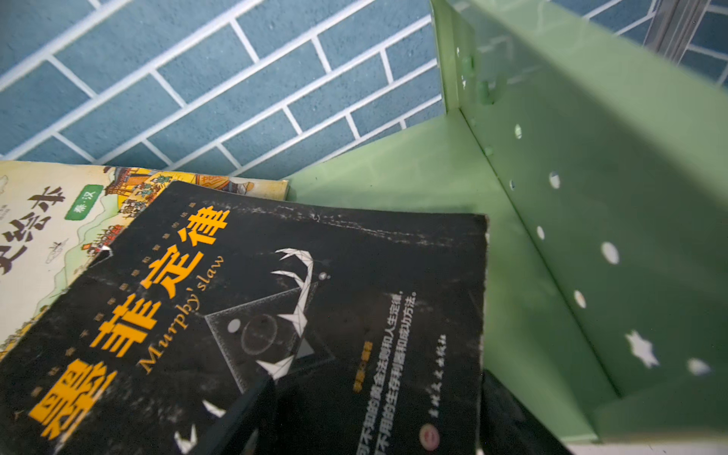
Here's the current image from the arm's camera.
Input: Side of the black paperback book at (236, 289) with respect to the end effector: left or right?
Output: Going by the photo, left.
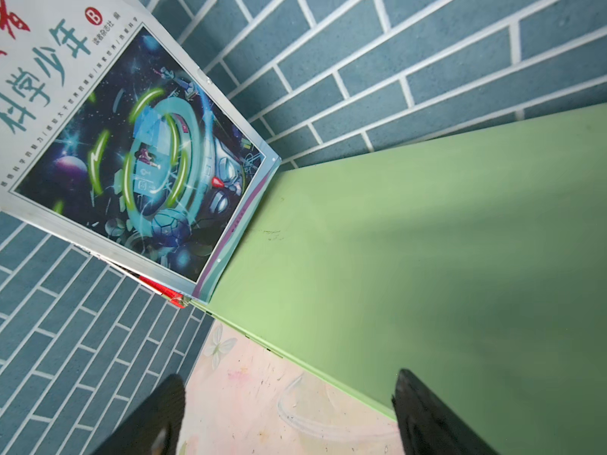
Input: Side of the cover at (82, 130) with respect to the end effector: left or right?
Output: Going by the photo, left.
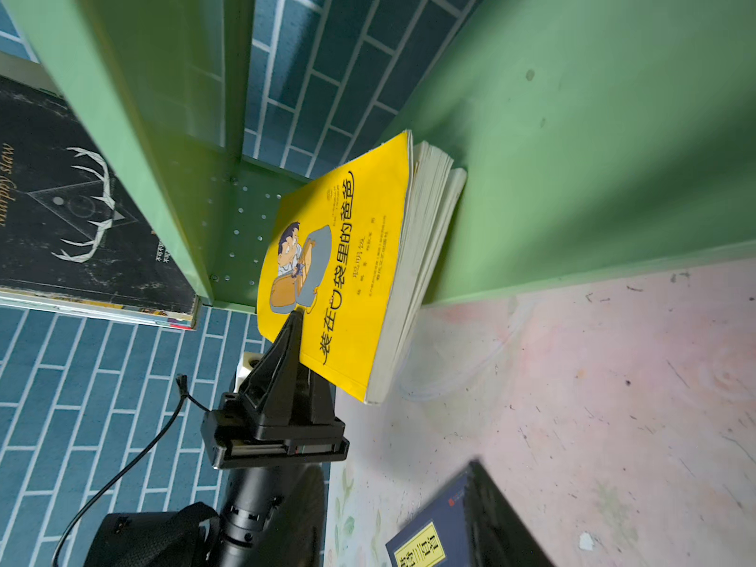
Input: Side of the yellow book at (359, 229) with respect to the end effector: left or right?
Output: Going by the photo, left.
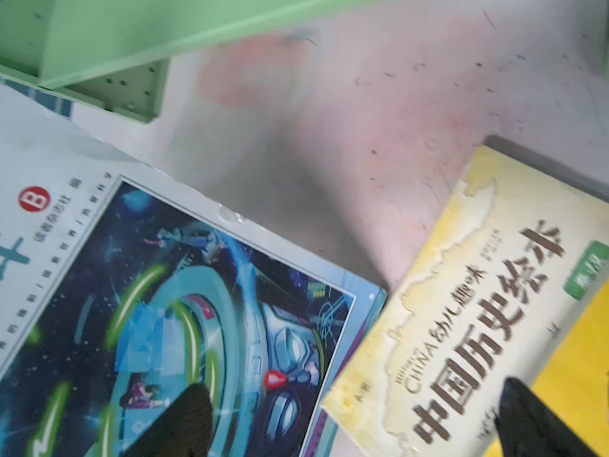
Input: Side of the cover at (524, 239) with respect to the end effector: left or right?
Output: Going by the photo, right.
